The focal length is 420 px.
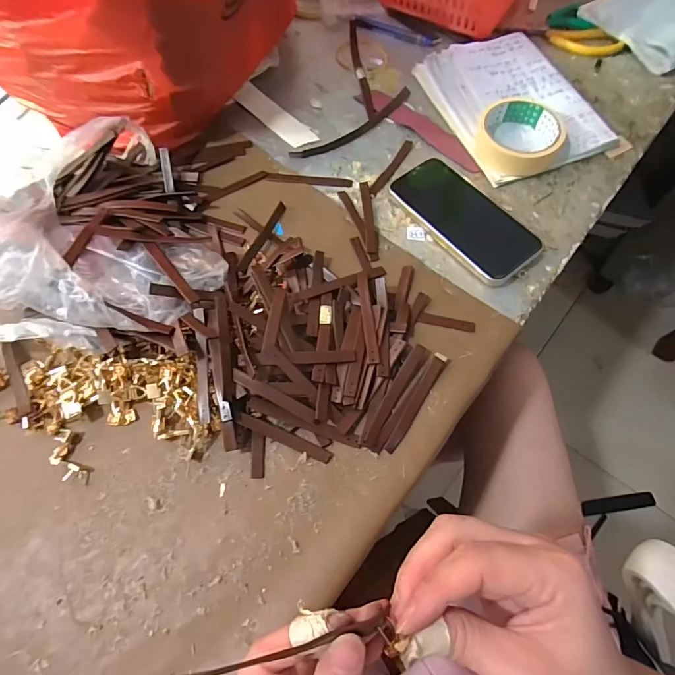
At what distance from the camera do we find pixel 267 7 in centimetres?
46.0

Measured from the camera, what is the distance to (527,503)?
0.48 meters

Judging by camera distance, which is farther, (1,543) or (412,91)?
(412,91)

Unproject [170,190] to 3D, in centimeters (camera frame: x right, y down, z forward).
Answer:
(-17.1, -15.0, 43.0)

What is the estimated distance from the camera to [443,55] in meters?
0.54

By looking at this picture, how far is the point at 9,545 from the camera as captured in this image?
311 mm

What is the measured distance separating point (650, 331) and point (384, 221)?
1.09 meters

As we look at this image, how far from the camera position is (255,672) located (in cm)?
19.0

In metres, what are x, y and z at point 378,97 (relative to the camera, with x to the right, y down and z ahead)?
(0.051, -0.296, 0.518)

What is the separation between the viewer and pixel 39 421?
1.139ft

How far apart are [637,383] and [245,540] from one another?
1.19m

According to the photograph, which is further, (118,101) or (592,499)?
(592,499)

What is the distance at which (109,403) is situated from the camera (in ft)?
1.14

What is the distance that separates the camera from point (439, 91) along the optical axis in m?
0.52

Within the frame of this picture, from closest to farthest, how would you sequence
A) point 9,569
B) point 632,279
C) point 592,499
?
point 9,569 → point 592,499 → point 632,279

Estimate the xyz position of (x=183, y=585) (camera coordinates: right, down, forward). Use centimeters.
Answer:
(-11.0, 17.6, 30.0)

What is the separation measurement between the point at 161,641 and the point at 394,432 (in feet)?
0.71

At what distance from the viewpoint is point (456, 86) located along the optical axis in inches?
20.33

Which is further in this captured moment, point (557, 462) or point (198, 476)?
point (557, 462)

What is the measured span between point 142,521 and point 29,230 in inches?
9.29

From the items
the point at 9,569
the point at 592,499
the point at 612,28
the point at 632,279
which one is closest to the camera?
the point at 9,569

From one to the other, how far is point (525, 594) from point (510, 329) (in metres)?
0.24

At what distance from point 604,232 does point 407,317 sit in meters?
1.24
